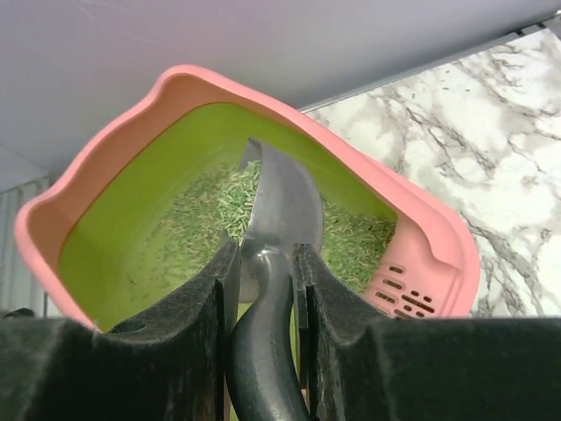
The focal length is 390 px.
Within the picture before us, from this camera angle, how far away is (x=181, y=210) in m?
0.475

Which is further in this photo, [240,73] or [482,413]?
[240,73]

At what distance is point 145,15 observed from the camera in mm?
385

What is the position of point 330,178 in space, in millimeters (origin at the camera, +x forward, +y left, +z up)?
(421, -54, 34)

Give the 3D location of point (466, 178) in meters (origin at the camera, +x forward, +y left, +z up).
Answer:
(0.425, -0.205, 0.035)

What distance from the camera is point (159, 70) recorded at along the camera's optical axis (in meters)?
0.445

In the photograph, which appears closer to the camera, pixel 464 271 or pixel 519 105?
pixel 464 271

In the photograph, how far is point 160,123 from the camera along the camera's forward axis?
0.413 meters

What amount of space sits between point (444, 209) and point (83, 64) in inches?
15.46

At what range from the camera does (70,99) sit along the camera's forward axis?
1.477ft

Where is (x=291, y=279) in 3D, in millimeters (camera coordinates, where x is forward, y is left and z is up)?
(135, -4, -24)

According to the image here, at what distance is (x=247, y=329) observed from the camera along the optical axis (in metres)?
0.106

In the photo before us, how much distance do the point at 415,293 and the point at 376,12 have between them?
33.0 centimetres

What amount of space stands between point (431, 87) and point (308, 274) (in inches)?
17.99

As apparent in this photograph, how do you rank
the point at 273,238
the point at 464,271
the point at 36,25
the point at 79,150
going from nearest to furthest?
the point at 273,238 → the point at 464,271 → the point at 36,25 → the point at 79,150

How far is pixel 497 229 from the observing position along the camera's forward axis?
15.48 inches

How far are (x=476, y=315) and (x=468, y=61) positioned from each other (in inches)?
12.75

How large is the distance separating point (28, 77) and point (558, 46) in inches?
24.60

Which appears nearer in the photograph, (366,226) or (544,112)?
(366,226)

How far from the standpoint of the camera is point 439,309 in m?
0.287

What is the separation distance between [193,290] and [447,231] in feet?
0.848

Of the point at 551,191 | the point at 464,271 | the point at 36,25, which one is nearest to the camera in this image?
the point at 464,271

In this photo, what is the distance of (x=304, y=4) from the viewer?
417mm
